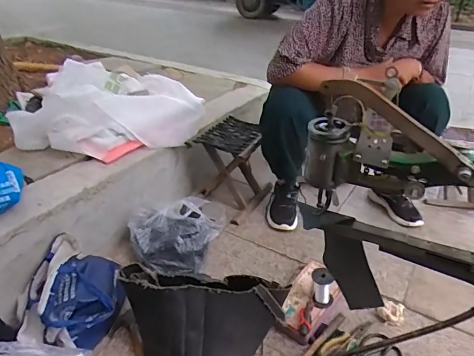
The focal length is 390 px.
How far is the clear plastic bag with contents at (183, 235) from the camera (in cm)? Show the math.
Edge pixels: (128, 225), (225, 225)
Physical size ≈ 31.5 cm
Size in the image = 225 - 128 = 97 px
Distance = focal length · physical size / size in the image = 390 · 31.5 / 97 = 126.6 cm
